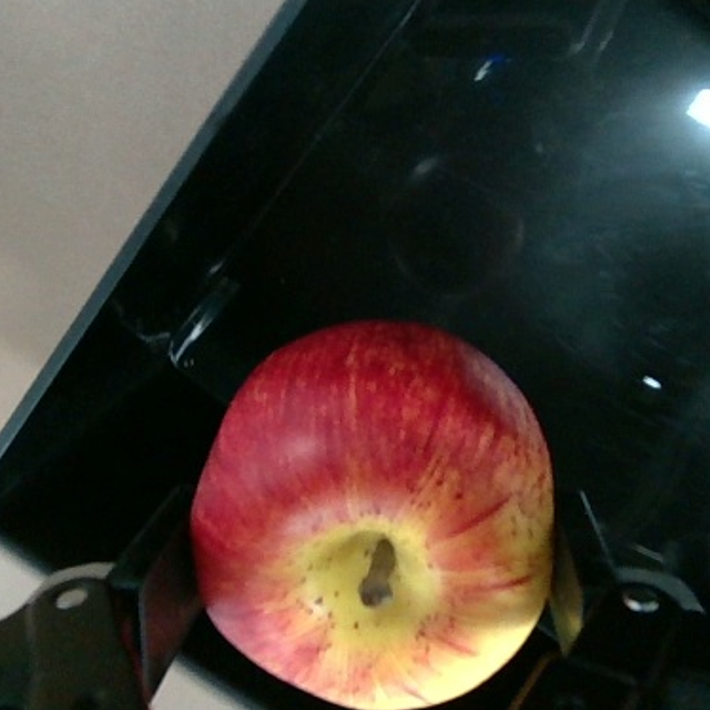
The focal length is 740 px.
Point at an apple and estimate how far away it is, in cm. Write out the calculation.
Position in the image: (374, 513)
Endpoints: (192, 516), (553, 516)
Size in the image = 553 − 192 = 361 px
Actual size ≈ 6.8 cm
Depth = focal length × actual size / size in the image = 740 × 6.8 / 361 = 13.9 cm
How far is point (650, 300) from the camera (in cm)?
26.3
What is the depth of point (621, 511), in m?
0.289
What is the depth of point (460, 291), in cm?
26.9
